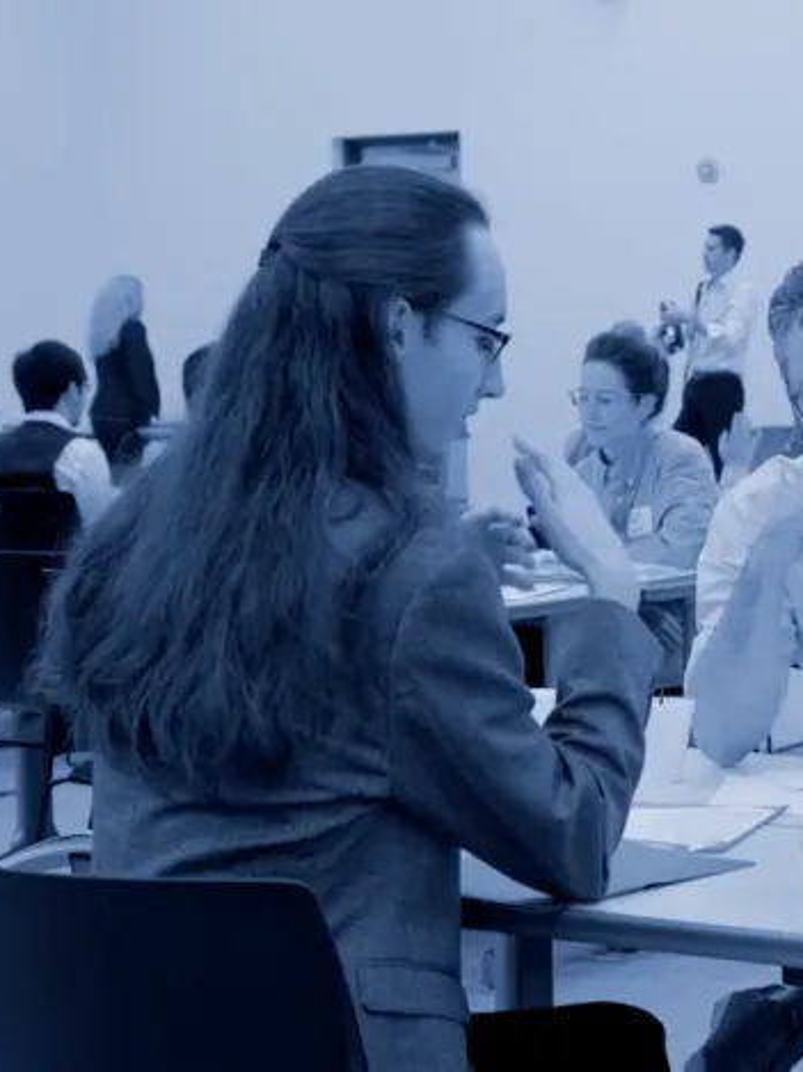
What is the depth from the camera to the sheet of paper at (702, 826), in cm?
245.7
